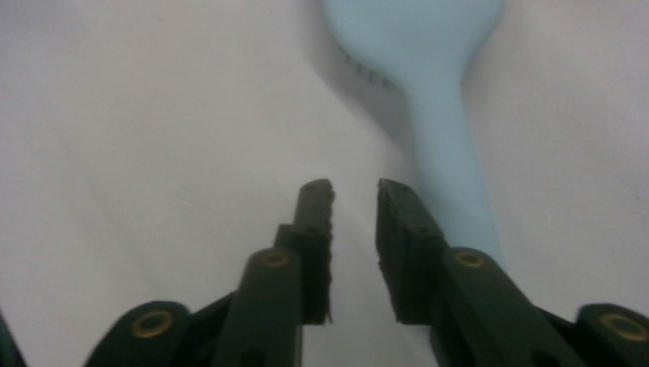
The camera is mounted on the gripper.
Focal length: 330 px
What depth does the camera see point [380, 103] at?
159 mm
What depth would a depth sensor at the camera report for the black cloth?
I don't see a black cloth.
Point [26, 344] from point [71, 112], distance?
113 mm
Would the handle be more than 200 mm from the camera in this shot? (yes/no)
no
